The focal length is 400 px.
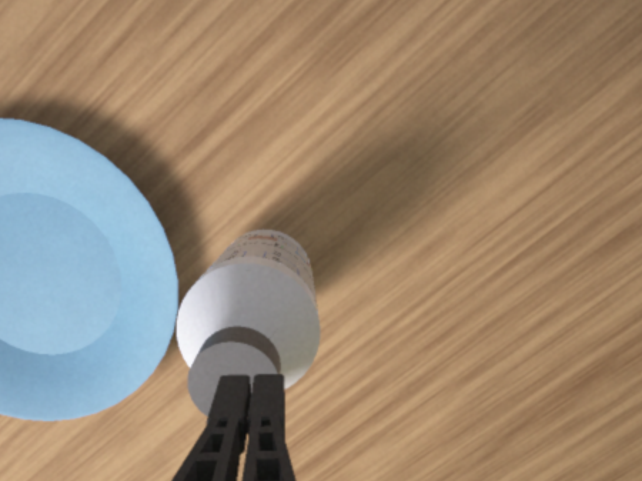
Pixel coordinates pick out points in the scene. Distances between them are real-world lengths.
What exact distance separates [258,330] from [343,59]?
173mm

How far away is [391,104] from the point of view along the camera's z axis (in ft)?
0.807

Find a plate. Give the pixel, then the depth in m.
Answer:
[20, 269], 0.243 m

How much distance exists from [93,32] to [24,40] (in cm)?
4.1

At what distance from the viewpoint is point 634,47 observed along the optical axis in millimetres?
250

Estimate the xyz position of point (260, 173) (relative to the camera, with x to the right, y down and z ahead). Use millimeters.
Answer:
(-39, -41, 247)

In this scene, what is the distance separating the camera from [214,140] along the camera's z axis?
242 millimetres

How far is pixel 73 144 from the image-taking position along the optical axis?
21.9cm

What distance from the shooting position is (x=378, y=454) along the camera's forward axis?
287mm

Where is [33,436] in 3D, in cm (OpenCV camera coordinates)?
(-21.4, 14.5, 26.7)

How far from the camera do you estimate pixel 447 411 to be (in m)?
0.284

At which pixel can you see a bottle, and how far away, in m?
(250, 316), 0.140 m

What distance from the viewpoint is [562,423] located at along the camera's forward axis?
11.45 inches

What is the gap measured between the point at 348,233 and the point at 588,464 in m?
0.251

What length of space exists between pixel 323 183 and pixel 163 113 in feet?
0.344

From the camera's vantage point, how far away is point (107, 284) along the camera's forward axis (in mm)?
248
